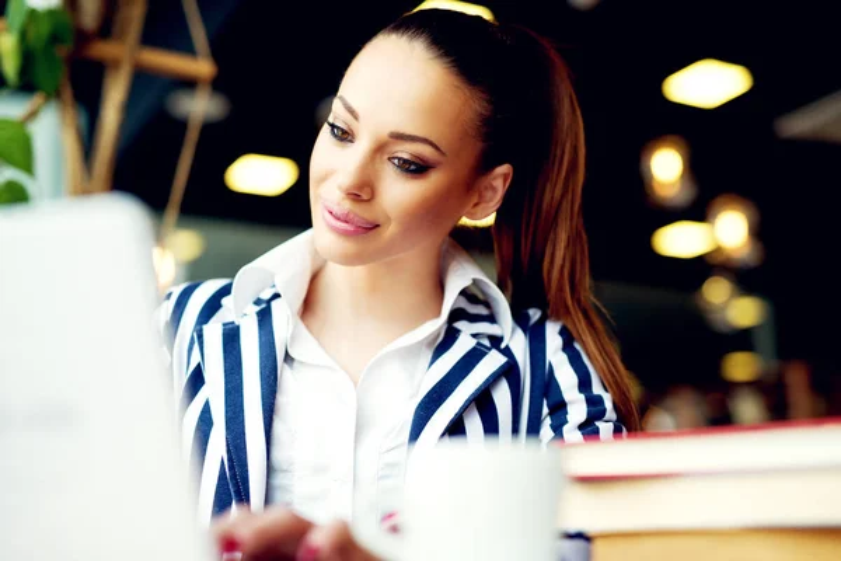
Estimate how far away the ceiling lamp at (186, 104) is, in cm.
468.8
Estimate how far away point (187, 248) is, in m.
6.746
